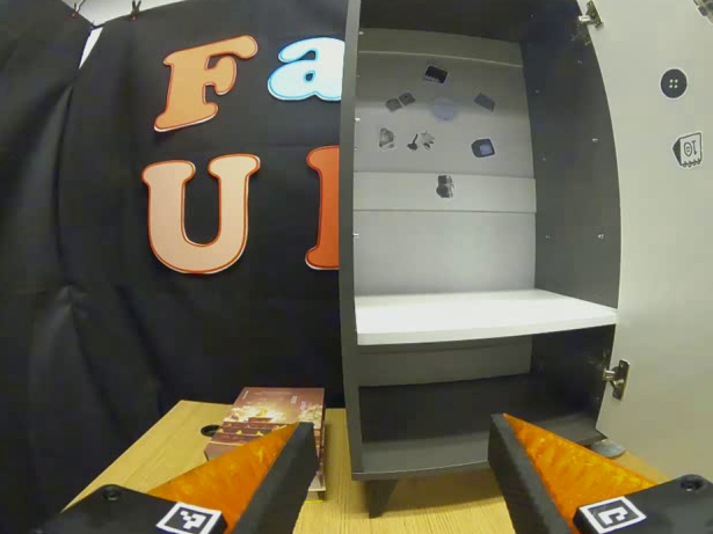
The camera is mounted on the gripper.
1. Give me the depth of the point at [217, 127]. In millimeters, please. A rough figure will do. Leave out the unit.
845
2. Which is the closer of the two, the point at [108, 322] or the point at [430, 394]?
point at [430, 394]
3. Depth to the point at [531, 42], please. In millimeters, please. A rough figure will do. Leave out the unit.
590
4. How far would I have to move to get from the point at [531, 42] to the point at [430, 394] in a straight line (millimeters)? A rough figure will do. Leave out the unit.
835
5. Which is closest to the camera between the point at [433, 498] and the point at [228, 108]?
point at [433, 498]
6. Let me know the depth of the point at [361, 339]. In millimeters, please. A rough figure will do. Leave out the unit.
394
